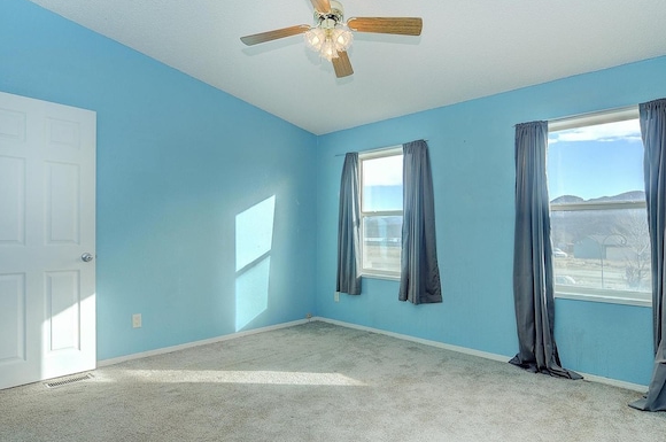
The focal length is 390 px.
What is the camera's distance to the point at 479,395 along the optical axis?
9.00 feet

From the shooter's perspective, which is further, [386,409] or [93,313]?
[93,313]

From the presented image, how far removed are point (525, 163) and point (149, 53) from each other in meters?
3.58

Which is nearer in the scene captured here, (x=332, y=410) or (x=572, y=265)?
(x=332, y=410)

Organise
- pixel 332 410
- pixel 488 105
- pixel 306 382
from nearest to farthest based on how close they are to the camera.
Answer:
pixel 332 410
pixel 306 382
pixel 488 105

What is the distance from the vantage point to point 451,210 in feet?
12.9

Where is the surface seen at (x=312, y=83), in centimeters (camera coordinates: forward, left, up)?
(388, 19, 136)

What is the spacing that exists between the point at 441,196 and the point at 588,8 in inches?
78.0

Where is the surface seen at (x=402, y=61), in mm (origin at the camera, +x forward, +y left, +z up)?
(3283, -586, 1340)

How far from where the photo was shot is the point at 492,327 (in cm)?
359

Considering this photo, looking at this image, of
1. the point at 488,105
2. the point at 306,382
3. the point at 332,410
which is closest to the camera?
the point at 332,410

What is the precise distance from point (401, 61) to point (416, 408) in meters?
2.68

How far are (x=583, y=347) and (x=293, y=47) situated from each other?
341 centimetres

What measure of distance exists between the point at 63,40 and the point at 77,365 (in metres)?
2.67

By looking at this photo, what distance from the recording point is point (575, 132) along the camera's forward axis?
3236 mm

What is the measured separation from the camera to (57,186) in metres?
3.19

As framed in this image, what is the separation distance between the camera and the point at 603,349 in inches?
117

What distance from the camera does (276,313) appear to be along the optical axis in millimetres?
4788

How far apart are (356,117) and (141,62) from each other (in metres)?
2.25

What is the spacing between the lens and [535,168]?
3.27 metres

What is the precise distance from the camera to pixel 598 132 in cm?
312

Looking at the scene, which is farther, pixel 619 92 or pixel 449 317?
pixel 449 317

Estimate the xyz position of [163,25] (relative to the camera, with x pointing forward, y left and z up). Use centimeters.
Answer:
(326, 138, 160)
